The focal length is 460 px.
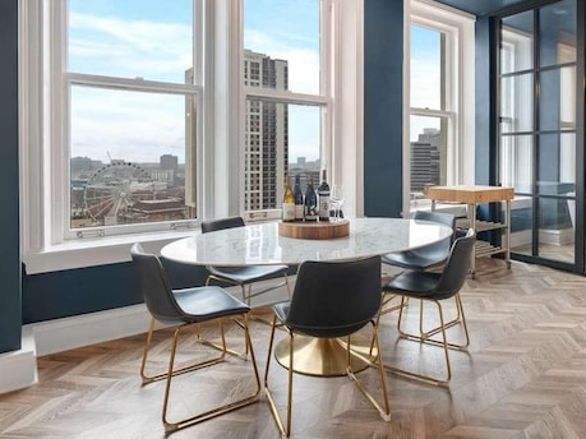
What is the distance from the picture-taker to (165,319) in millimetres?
2228

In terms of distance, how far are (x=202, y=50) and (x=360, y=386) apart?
2.75 meters

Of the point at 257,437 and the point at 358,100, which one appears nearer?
the point at 257,437

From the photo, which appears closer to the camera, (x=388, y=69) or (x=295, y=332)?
(x=295, y=332)

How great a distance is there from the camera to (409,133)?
481 cm

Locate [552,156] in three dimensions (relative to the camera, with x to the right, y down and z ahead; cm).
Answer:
(281, -68, 481)

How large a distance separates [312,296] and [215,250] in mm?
580

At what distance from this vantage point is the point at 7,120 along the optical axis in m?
2.51

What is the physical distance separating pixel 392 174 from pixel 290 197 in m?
2.25

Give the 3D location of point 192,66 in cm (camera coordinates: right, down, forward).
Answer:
(-80, -122, 370)

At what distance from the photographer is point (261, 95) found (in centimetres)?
394

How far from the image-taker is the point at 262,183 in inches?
161

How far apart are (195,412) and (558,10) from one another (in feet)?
16.6

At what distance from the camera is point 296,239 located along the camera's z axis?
261 centimetres

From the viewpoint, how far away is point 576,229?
4648 mm

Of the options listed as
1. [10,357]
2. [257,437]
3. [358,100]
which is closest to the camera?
[257,437]

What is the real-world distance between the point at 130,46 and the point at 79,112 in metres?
0.61

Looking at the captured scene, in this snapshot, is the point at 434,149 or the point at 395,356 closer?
the point at 395,356

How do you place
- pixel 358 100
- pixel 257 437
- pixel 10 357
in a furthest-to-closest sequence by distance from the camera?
pixel 358 100, pixel 10 357, pixel 257 437

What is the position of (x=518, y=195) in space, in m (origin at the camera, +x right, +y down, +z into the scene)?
(2.60, -0.27, 5.16)

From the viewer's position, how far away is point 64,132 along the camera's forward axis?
3.19m

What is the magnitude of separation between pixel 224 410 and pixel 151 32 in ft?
8.83

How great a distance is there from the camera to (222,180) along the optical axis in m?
3.75
